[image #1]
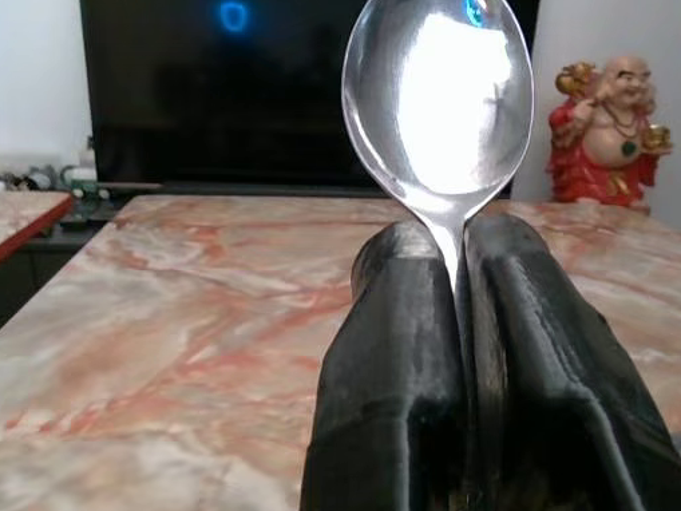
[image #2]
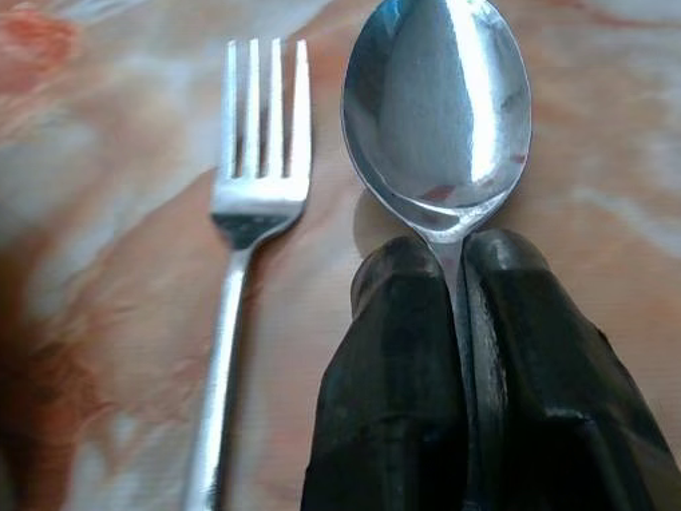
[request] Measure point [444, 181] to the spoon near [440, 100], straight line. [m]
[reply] 0.018
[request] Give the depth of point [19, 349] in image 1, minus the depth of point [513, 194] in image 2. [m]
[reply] 0.316
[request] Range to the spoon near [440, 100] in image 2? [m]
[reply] 0.118
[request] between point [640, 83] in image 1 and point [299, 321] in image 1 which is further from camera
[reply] point [640, 83] in image 1
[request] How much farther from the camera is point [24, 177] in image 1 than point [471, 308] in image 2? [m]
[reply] 1.343
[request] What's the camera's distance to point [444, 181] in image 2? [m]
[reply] 0.116
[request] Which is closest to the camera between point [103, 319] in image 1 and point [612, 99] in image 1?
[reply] point [103, 319] in image 1
